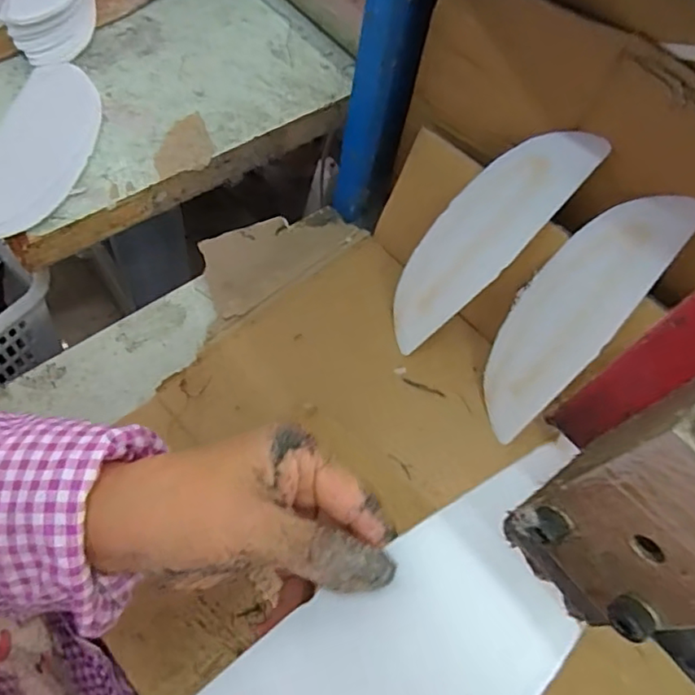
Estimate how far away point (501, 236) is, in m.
0.471
